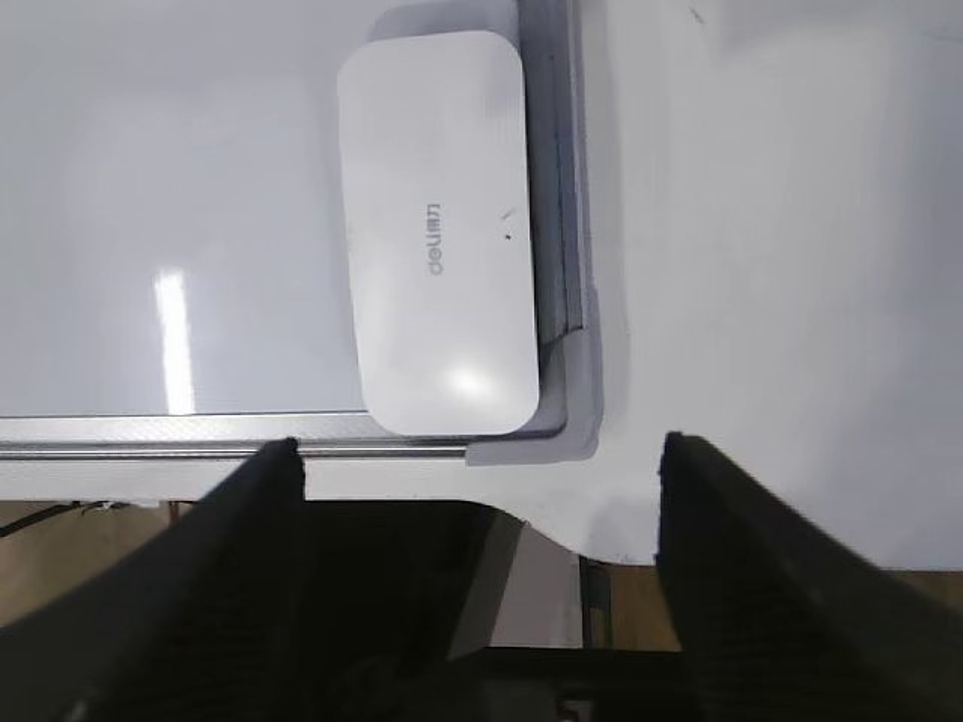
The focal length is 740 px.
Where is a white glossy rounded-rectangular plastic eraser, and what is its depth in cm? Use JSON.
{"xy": [429, 104], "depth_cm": 23.4}
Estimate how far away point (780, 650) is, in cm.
8.0
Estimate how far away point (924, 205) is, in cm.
25.0
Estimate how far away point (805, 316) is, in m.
0.261
